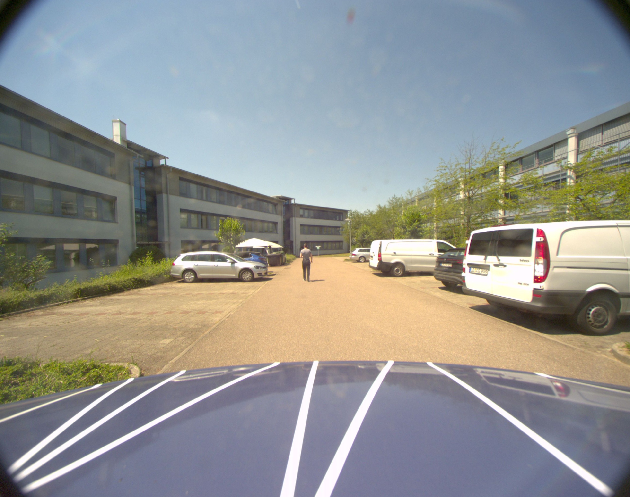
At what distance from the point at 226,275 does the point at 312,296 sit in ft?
16.1

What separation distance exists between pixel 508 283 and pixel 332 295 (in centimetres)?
487

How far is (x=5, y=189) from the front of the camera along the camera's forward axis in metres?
11.0

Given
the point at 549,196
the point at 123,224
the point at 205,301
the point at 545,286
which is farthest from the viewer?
the point at 123,224

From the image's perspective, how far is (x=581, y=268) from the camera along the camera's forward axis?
350cm

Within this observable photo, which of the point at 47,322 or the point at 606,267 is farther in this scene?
the point at 47,322

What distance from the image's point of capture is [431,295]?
7391mm

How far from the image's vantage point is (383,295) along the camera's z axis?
748cm

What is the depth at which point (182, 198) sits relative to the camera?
2242cm

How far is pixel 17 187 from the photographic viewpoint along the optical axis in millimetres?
11251

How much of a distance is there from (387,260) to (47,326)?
1125 centimetres

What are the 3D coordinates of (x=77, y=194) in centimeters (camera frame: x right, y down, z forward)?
(-1509, -358, 1397)

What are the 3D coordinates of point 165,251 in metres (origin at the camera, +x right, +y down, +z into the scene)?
(-14.26, 0.06, 20.90)

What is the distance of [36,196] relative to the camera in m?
12.1

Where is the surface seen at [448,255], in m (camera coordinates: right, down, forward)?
(4.51, 0.17, 7.54)

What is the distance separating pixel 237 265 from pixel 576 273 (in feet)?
34.5

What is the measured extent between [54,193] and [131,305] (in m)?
12.4

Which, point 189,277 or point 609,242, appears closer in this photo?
point 609,242

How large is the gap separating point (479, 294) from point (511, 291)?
74cm

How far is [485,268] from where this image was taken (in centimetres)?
442

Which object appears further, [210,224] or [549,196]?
[210,224]

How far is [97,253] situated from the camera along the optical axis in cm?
1542

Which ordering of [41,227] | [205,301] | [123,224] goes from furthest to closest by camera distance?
[123,224] → [41,227] → [205,301]
